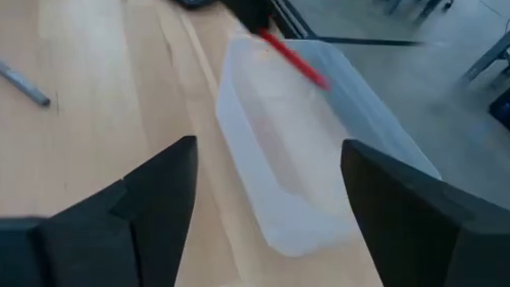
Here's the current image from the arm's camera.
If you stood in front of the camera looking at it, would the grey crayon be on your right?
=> yes
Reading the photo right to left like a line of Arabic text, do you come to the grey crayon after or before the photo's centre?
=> after
